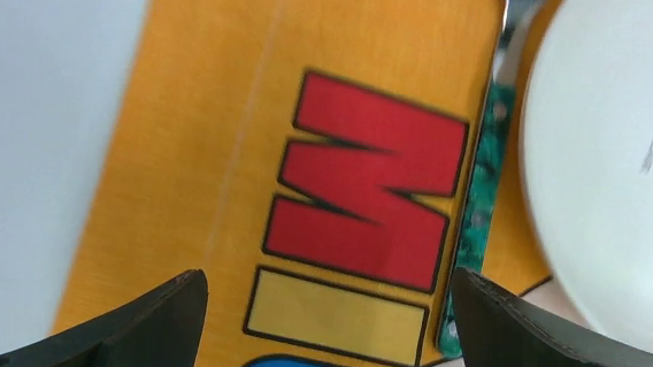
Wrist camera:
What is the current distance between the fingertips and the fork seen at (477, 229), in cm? 7.6cm away.
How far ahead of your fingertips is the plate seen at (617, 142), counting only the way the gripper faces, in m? Close to 0.076m.
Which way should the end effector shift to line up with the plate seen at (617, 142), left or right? right
